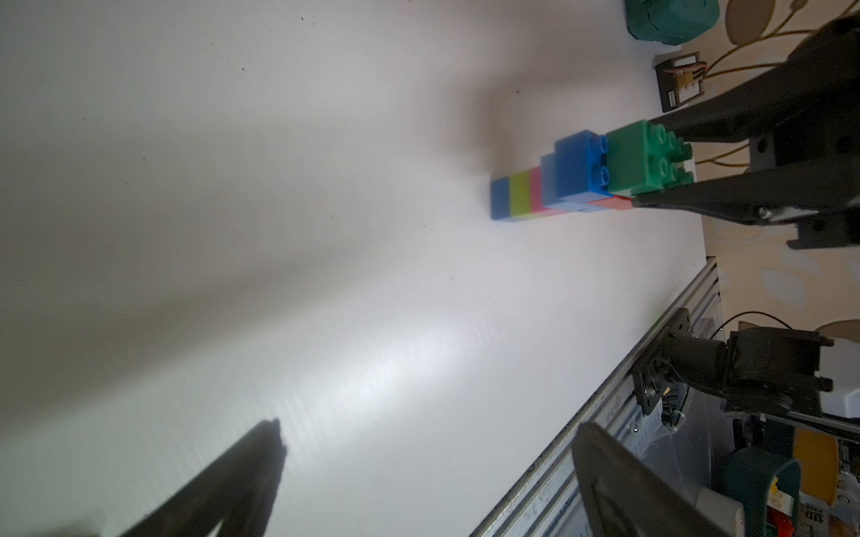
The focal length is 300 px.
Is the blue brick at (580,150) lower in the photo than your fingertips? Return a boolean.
False

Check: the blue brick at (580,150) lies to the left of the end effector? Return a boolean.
False

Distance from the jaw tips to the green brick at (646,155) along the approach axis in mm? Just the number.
102

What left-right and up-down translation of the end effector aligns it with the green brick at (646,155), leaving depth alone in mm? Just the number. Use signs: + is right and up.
[+114, +66]

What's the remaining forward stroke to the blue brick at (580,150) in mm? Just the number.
122

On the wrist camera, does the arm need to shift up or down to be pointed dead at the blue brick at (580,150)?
up

